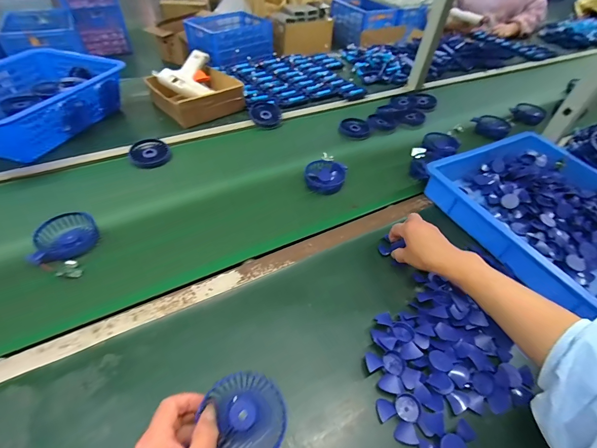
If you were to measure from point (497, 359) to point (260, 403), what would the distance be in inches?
13.62

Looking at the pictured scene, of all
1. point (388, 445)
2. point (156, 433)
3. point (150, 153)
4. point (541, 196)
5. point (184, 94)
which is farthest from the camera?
point (184, 94)

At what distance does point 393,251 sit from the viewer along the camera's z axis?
53.1 centimetres

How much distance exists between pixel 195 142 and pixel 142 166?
0.455 feet

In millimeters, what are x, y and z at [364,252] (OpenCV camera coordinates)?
(115, 50, 536)

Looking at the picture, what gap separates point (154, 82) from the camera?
86.8 cm

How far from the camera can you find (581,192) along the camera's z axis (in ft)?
2.070

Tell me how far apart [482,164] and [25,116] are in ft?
3.199

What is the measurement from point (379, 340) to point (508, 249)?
0.289 meters

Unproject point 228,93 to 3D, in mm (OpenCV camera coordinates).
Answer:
(-189, -352, 829)

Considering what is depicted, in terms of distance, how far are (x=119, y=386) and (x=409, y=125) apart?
35.13 inches

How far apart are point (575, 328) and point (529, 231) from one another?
31.4 cm

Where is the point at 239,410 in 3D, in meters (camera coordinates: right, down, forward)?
(-0.062, 0.198, 0.327)

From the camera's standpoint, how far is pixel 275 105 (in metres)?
0.858

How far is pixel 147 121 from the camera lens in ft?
2.949

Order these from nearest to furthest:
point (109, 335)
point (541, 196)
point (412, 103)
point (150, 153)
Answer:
point (109, 335), point (541, 196), point (150, 153), point (412, 103)

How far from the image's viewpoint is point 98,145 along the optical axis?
79.3cm

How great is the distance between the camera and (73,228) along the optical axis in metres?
0.543

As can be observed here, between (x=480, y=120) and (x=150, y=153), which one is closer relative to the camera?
(x=150, y=153)

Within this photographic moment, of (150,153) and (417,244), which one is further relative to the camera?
(150,153)

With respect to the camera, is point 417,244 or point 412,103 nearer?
point 417,244

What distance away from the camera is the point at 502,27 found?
153.2cm

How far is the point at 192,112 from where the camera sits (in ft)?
2.580
